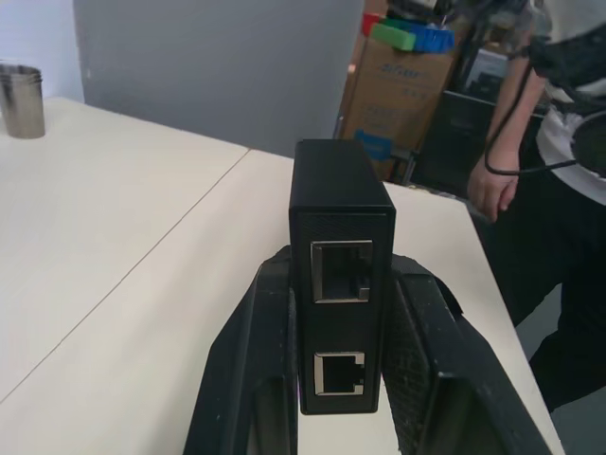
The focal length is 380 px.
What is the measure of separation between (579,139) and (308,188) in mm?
289

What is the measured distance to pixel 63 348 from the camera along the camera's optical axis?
277 mm

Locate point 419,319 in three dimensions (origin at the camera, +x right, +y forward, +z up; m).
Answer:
(0.020, 0.066, -0.017)

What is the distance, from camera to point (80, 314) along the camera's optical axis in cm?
30.8

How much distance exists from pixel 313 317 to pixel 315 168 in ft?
0.117

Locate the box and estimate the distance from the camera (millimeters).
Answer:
(339,204), 71 millimeters

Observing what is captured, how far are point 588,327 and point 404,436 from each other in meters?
0.906

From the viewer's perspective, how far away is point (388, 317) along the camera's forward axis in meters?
0.078

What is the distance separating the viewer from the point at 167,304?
33.6 centimetres

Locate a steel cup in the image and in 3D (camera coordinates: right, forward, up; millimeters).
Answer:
(22,100), at (-441, 553, 192)

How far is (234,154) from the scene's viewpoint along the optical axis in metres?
0.658

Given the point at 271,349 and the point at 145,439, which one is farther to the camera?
the point at 145,439

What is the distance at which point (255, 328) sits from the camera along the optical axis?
64 millimetres

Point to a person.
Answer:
(568, 142)

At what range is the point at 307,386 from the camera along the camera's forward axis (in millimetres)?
84

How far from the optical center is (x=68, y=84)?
0.802m

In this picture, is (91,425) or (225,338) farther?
(91,425)

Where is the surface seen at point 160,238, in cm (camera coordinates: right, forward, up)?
(-17.0, 42.0, -1.4)
